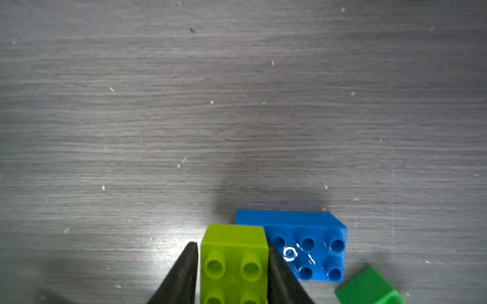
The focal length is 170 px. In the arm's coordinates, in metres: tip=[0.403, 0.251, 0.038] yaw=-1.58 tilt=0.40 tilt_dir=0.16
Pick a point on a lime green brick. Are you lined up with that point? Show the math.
Lime green brick: at (234, 245)
Spot straight below the gripper: (236, 250)
Error right in the image ≈ 0.000 m
Error up in the image ≈ 0.013 m
Image right, in the arm's axes = (cos(yaw), sin(yaw)) = (cos(-1.58), sin(-1.58)) = (-0.009, -1.000)
Image up, in the arm's axes = (-sin(yaw), cos(yaw)) = (1.000, -0.009)
Move = error right · image right + error up · image up = 0.000 · (-0.009, -1.000) + 0.013 · (1.000, -0.009) = (0.013, 0.000) m
Target = tip + move = (0.403, 0.251) + (0.013, 0.000) = (0.416, 0.251) m
Distance to move = √(0.013² + 0.000²) = 0.013 m
Lined up (within 0.02 m)? 0.013 < 0.02, so yes
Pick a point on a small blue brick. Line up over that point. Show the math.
Small blue brick: at (308, 235)
Spot straight below the gripper: (236, 250)
Error right in the image ≈ 0.039 m
Error up in the image ≈ 0.008 m
Image right, in the arm's axes = (cos(yaw), sin(yaw)) = (cos(-1.58), sin(-1.58)) = (-0.009, -1.000)
Image up, in the arm's axes = (-sin(yaw), cos(yaw)) = (1.000, -0.009)
Move = error right · image right + error up · image up = 0.039 · (-0.009, -1.000) + 0.008 · (1.000, -0.009) = (0.008, -0.039) m
Target = tip + move = (0.403, 0.251) + (0.008, -0.039) = (0.411, 0.212) m
Distance to move = √(0.008² + (-0.039)²) = 0.040 m
Lined up already (within 0.02 m)? 0.040 ≥ 0.02, so no
